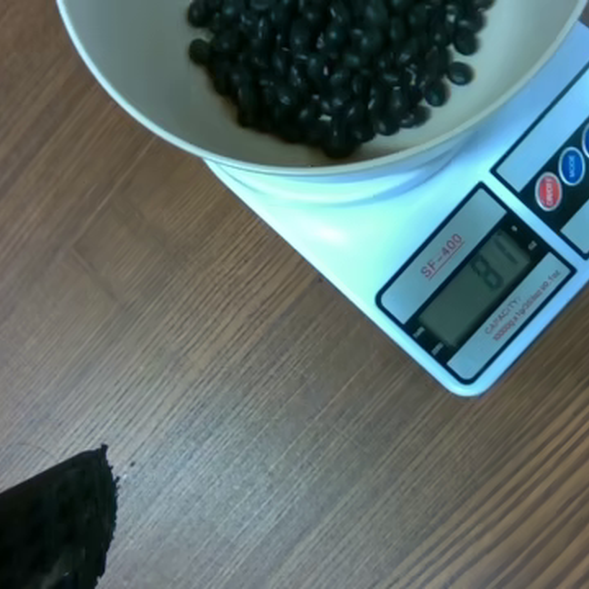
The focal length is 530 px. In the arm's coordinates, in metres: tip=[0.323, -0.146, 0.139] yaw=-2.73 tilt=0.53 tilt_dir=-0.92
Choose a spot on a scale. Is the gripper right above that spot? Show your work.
Scale: pixel (462, 259)
Where the gripper would land: (416, 389)
Gap right in the image ≈ 0.020 m
Gap up in the image ≈ 0.058 m
Image right, in the arm's axes = (cos(yaw), sin(yaw)) = (cos(-2.73), sin(-2.73)) = (-0.916, -0.400)
Image up, in the arm's axes = (-sin(yaw), cos(yaw)) = (0.400, -0.916)
Move = gap right × image right + gap up × image up = 0.020 × (-0.916, -0.400) + 0.058 × (0.400, -0.916) = (0.005, -0.061) m
Goal = tip + move = (0.323, -0.146) + (0.005, -0.061) = (0.328, -0.207) m
Length of the move = √(0.005² + (-0.061)²) = 0.061 m
Lined up (within 0.02 m)? 0.061 ≥ 0.02, so no
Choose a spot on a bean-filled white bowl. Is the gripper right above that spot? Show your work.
Bean-filled white bowl: pixel (131, 33)
Where the gripper would land: (416, 389)
Gap right in the image ≈ -0.096 m
Gap up in the image ≈ 0.130 m
Image right, in the arm's axes = (cos(yaw), sin(yaw)) = (cos(-2.73), sin(-2.73)) = (-0.916, -0.400)
Image up, in the arm's axes = (-sin(yaw), cos(yaw)) = (0.400, -0.916)
Move = gap right × image right + gap up × image up = -0.096 × (-0.916, -0.400) + 0.130 × (0.400, -0.916) = (0.140, -0.081) m
Goal = tip + move = (0.323, -0.146) + (0.140, -0.081) = (0.463, -0.227) m
Length of the move = √(0.140² + (-0.081)²) = 0.162 m
Lined up (within 0.02 m)? 0.162 ≥ 0.02, so no
